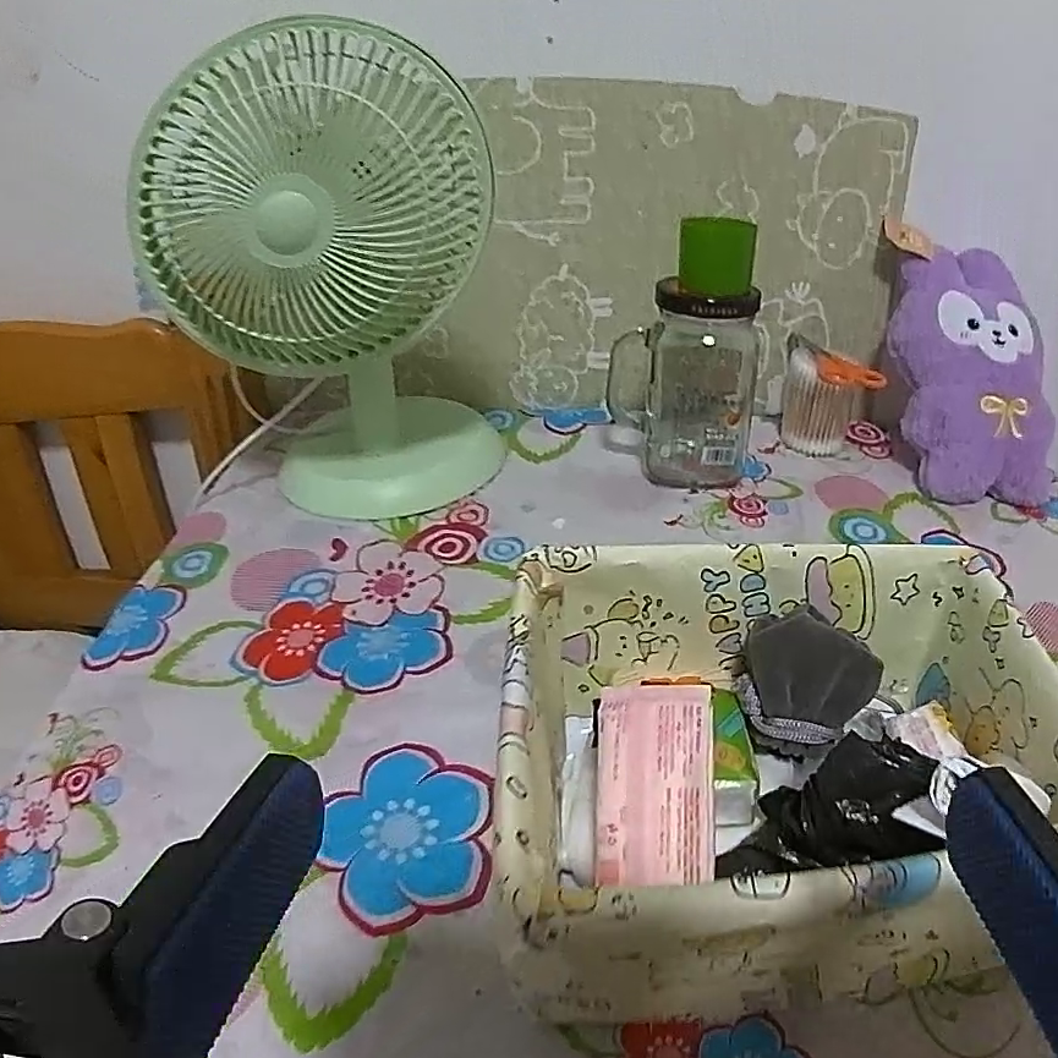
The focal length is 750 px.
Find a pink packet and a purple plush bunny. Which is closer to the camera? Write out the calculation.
Pink packet: pixel (653, 732), depth: about 24.7 cm
Purple plush bunny: pixel (965, 340), depth: about 52.5 cm
Depths: 24.7 < 52.5
Answer: pink packet
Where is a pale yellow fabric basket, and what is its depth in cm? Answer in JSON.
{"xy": [877, 931], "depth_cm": 18.9}
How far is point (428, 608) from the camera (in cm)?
41.3
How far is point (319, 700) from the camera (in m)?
0.35
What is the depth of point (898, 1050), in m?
0.21
